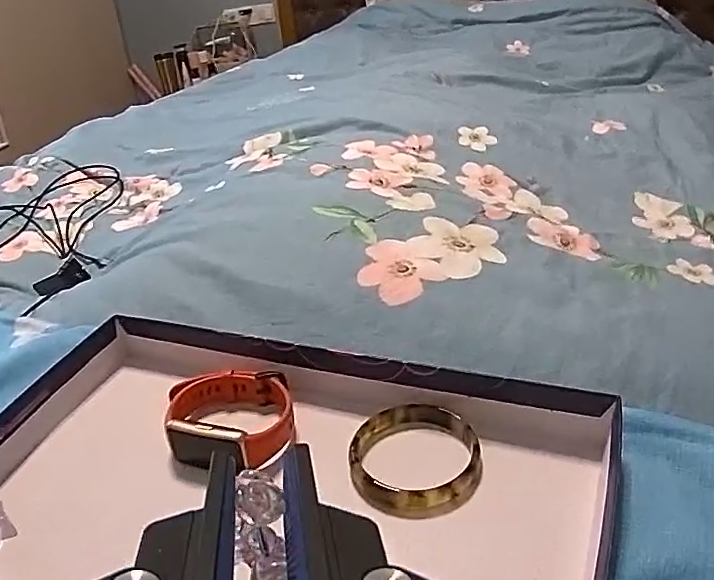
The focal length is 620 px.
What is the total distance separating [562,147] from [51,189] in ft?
2.887

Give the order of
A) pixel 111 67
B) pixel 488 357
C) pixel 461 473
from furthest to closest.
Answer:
pixel 111 67 > pixel 488 357 > pixel 461 473

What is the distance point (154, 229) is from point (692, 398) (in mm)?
590

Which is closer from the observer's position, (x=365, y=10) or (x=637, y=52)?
(x=637, y=52)

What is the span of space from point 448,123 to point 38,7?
2222 millimetres

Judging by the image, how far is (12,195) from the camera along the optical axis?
3.226 ft

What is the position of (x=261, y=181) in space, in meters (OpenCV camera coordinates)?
(-0.113, -0.131, 0.728)

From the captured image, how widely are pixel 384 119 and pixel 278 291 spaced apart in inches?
18.51

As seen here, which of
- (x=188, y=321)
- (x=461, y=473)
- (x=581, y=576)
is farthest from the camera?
(x=188, y=321)

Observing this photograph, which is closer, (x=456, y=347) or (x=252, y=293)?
(x=456, y=347)

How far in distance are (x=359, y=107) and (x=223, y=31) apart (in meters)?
1.808

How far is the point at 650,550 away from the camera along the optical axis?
223 millimetres

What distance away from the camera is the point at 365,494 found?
10.43 inches

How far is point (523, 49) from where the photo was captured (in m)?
1.534

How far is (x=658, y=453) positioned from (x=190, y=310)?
418 mm

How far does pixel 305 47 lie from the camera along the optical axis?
171.1 cm

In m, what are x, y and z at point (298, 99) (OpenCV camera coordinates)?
(-0.100, -0.351, 1.093)

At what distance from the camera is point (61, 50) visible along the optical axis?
2.390m

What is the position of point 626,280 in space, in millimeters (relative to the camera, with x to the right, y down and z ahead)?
(258, -11, 546)

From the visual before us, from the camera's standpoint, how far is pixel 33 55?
2.263 m

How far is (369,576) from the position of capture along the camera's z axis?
3.06 inches

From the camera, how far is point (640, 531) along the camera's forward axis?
231 mm

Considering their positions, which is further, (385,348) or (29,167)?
(29,167)
